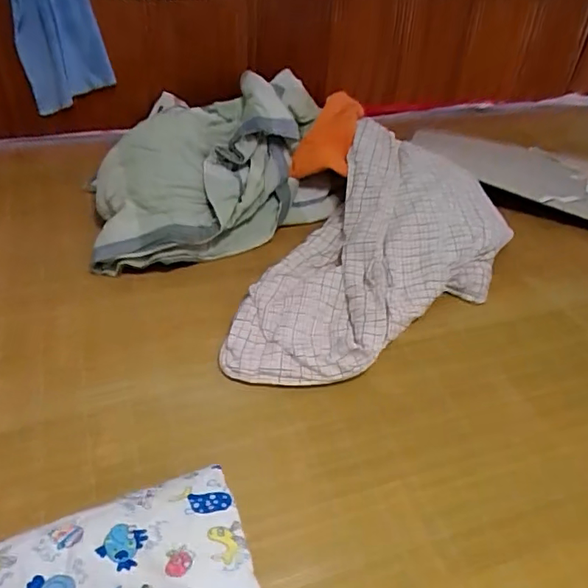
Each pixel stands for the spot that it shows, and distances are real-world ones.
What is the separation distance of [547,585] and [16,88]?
1216 mm

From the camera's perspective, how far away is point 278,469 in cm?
58.5

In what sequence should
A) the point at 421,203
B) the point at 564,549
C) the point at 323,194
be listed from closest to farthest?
the point at 564,549
the point at 421,203
the point at 323,194

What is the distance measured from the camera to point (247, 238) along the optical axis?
2.966 feet

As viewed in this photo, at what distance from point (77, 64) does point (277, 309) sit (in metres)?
0.695

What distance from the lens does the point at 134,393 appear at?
65.5 cm

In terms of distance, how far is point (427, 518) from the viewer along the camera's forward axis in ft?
1.848

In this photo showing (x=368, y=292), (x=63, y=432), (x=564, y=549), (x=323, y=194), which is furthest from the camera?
(x=323, y=194)

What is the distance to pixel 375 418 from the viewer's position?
2.157 ft

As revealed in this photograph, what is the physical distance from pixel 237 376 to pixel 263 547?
21.9cm

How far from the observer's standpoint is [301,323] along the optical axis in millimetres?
750

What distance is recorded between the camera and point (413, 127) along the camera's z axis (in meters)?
1.278

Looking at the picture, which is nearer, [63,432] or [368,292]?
[63,432]

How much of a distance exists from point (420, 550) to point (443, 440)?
0.144 meters

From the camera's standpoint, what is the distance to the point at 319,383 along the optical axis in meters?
0.680

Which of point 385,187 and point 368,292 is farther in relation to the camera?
point 385,187

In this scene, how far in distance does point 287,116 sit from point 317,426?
0.582 meters

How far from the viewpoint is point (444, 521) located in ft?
1.840

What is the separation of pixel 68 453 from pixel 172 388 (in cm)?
14.3

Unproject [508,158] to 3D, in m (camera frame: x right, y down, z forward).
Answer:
(0.509, -0.320, 1.233)

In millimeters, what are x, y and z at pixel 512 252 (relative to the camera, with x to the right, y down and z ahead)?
(393, -75, 937)

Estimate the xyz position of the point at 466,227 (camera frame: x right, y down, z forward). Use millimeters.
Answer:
(285, -110, 862)

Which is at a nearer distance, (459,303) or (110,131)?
(459,303)
